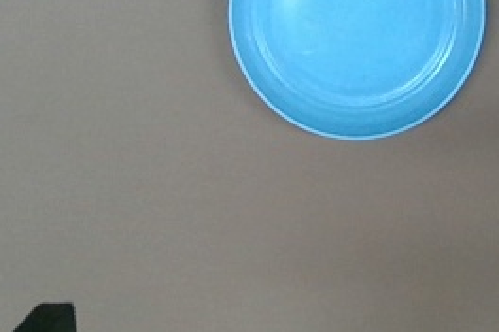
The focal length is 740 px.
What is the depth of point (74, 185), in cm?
62.2
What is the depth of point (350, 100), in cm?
60.1
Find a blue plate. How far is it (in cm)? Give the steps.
Location: (356, 6)
Edges: (229, 12), (484, 12)
Size in the image = 484 - 229 = 255 px
Physical size ≈ 19.9 cm
Depth = focal length * physical size / size in the image = 740 * 19.9 / 255 = 57.7 cm
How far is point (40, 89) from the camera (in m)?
0.606
